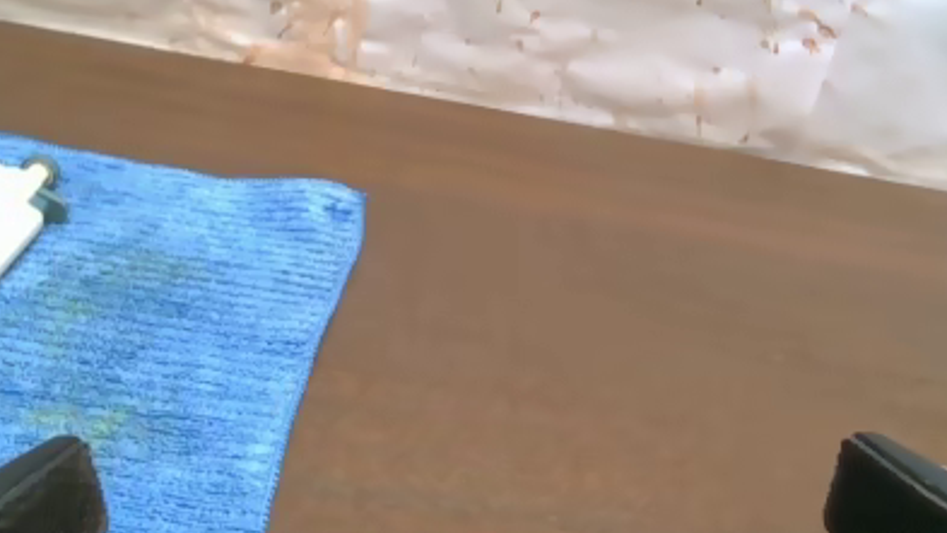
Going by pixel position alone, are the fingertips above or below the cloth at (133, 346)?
below
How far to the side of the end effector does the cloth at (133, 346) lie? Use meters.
left by 0.145 metres
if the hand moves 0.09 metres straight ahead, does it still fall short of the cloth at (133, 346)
yes
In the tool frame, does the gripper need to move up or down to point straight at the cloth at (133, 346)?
down
